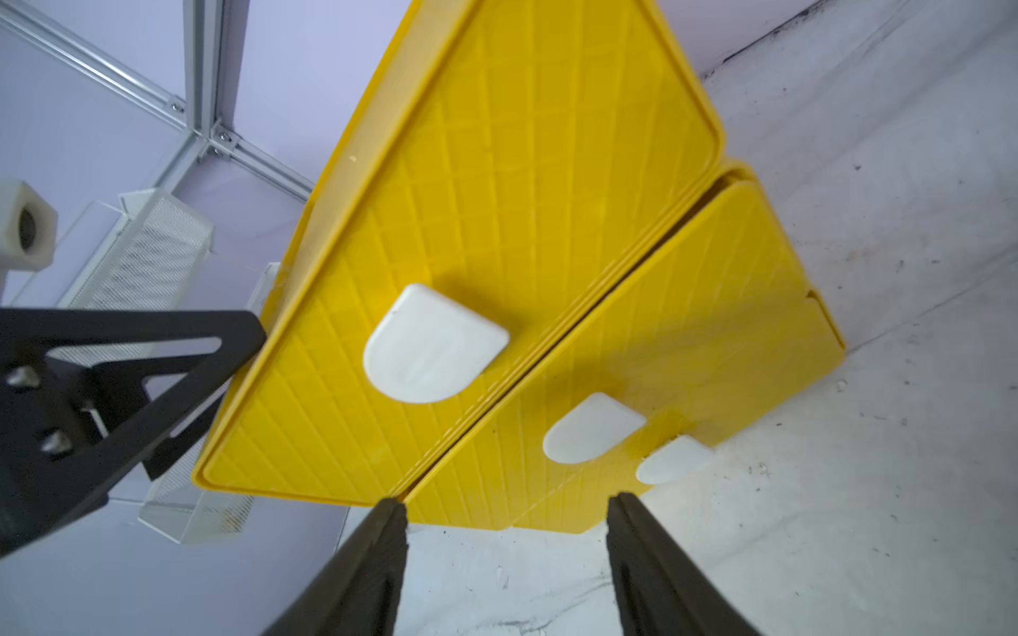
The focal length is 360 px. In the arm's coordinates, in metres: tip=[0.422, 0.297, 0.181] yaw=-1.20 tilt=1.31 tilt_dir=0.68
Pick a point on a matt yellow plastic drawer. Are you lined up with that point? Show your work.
Matt yellow plastic drawer: at (712, 334)
Where the gripper would land if it went straight down: (743, 573)
Offset right in the image: about 0.051 m, after correcting for the viewing angle (in raw pixels, the point is left of the landing spot)
Offset up in the image: about 0.057 m
Image right, in the arm's axes = (cos(yaw), sin(yaw)) = (cos(-1.20), sin(-1.20)) = (0.362, -0.932)
Image up, in the arm's axes = (-sin(yaw), cos(yaw)) = (0.932, 0.362)
Move = offset right * image right + offset up * image up = 0.051 * (0.362, -0.932) + 0.057 * (0.932, 0.362) = (0.072, -0.027) m
New position = tip + move = (0.422, 0.297) + (0.072, -0.027) = (0.494, 0.270) m
Distance to move = sqrt(0.072^2 + (-0.027)^2) = 0.077 m
Lined up (within 0.02 m)? 0.077 >= 0.02, so no
